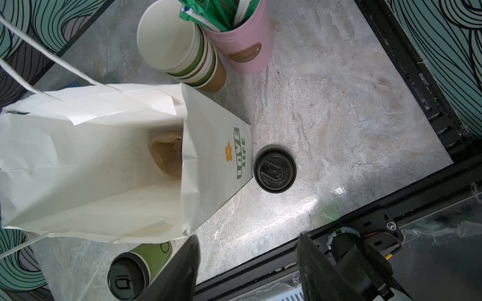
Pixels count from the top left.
Query: Is the black lid at (275,166) positioned to the left or right of the gripper in this frame?
[A] left [B] right
Result: B
Query: how far are the fingertips from the pink container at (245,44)?
[A] 6.0 inches [B] 10.2 inches
Result: B
Query: How far ahead along the tool axis is the black lid at (275,166) from the TCP?
[A] 4.8 inches [B] 17.5 inches [C] 9.2 inches
Result: C
